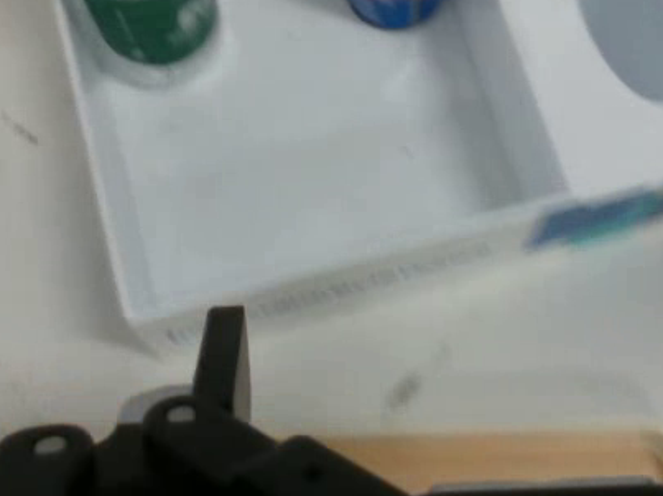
camera range to point 127,96:
51.3 cm.
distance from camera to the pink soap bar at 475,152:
Not visible.
viewer distance to the box at 318,173:
50.0 cm.
